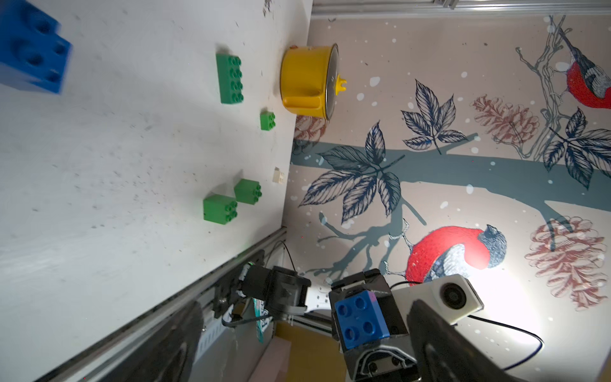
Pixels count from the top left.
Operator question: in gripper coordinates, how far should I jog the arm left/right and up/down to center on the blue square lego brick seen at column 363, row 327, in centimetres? right 4.6 centimetres and down 7.8 centimetres
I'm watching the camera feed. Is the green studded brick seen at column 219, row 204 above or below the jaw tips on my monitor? above
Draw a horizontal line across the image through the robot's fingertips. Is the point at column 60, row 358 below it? yes
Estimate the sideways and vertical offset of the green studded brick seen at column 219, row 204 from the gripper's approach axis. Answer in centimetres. left 12.8 centimetres and down 8.2 centimetres
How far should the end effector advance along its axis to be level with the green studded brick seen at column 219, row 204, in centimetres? 21.8 centimetres
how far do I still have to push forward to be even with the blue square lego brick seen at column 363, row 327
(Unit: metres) 0.040 metres
